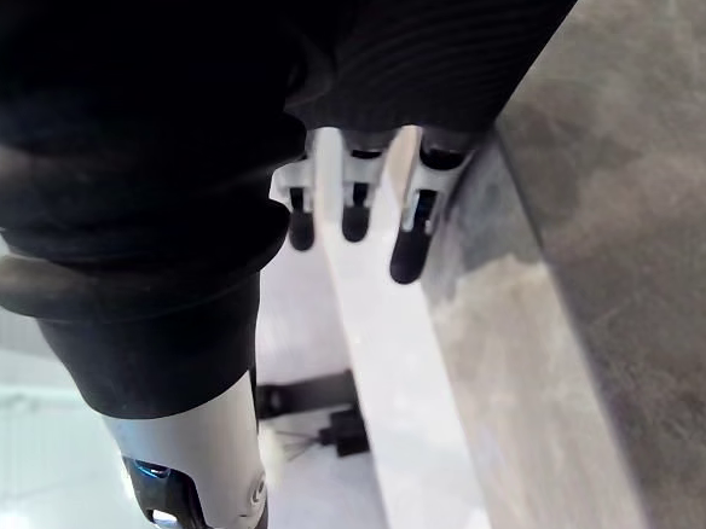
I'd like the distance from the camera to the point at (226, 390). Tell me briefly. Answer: Its depth is about 2.7 inches.
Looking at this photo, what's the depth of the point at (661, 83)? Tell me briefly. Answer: About 3.7 inches.
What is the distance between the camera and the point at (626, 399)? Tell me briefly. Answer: Around 3.3 inches.
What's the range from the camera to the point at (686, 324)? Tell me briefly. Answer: Around 3.3 inches.
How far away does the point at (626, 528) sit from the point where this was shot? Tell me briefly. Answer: Somewhere near 3.2 inches.
